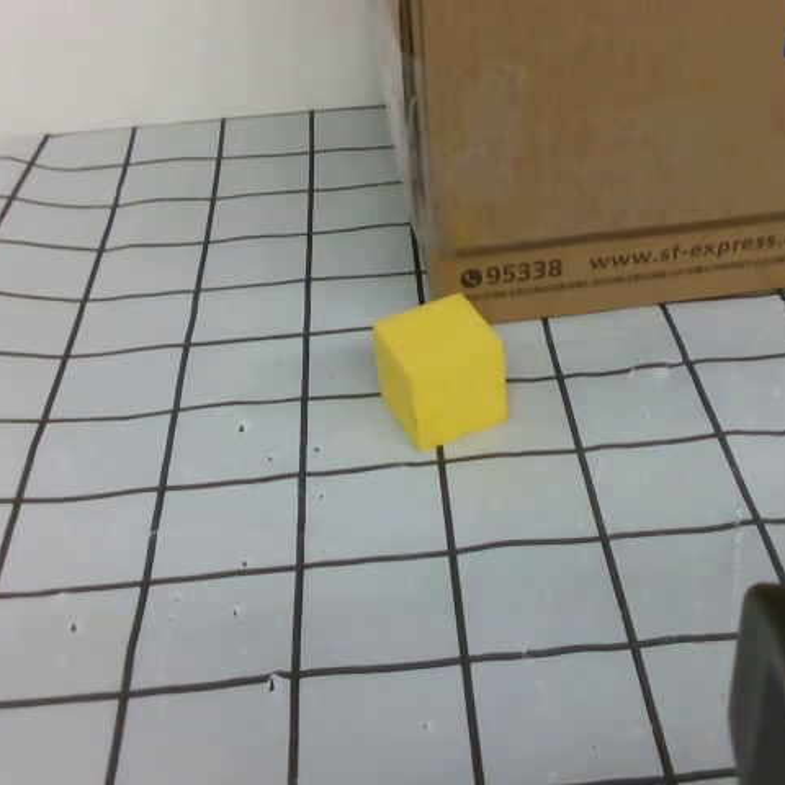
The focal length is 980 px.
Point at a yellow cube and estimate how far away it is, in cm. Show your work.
Position in the image: (439, 352)
Endpoints: (420, 306), (465, 434)
Apparent span = sqrt((465 - 420)^2 + (434 - 306)^2) = 136 px
Physical span ≈ 4.9 cm
Distance from the camera = focal length * physical span / apparent span = 980 * 4.9 / 136 = 35.3 cm
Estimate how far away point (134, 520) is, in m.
0.339
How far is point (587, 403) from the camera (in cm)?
36.9
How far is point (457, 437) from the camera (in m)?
0.357
